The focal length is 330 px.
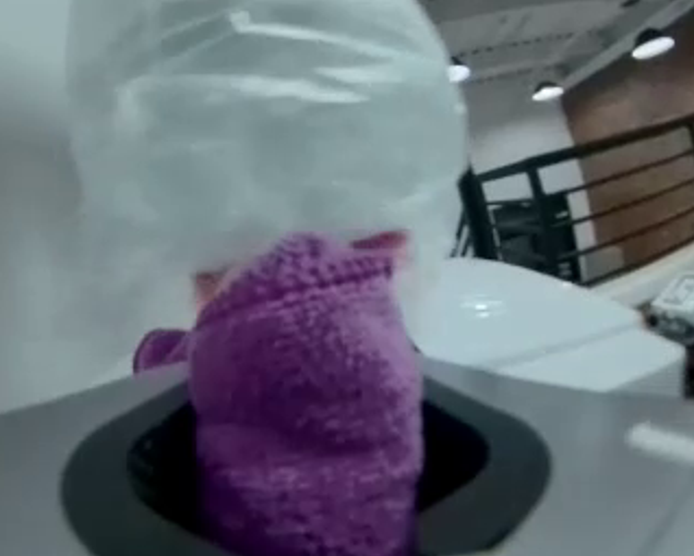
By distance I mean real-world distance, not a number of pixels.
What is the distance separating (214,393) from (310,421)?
24mm

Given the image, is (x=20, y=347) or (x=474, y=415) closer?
(x=474, y=415)

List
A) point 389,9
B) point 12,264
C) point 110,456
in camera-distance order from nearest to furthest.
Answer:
point 110,456 < point 389,9 < point 12,264

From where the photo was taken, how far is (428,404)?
8.4 centimetres

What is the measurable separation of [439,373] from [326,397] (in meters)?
0.037

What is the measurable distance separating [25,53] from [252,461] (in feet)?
1.453

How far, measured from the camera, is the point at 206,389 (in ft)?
0.253

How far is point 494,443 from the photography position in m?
0.067

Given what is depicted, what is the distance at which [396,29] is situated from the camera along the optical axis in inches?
4.58

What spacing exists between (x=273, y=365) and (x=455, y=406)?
44 millimetres

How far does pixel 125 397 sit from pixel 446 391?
0.080 m

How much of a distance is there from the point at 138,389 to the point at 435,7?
401.5 centimetres

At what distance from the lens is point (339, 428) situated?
0.074m

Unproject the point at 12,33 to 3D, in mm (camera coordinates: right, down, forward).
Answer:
(-353, -242, 170)

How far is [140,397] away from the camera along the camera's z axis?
0.238 feet

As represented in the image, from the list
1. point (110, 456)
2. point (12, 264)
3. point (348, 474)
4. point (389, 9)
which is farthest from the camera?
point (12, 264)

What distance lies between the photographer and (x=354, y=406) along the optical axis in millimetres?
74

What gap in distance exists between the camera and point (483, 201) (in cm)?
250.3

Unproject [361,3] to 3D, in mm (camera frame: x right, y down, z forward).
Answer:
(11, -111, 106)

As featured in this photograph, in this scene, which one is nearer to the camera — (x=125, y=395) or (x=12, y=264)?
(x=125, y=395)

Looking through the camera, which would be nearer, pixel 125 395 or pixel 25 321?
pixel 125 395

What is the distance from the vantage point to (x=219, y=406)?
3.01 inches

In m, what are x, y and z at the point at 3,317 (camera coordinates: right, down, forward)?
(-0.289, 0.055, 0.198)
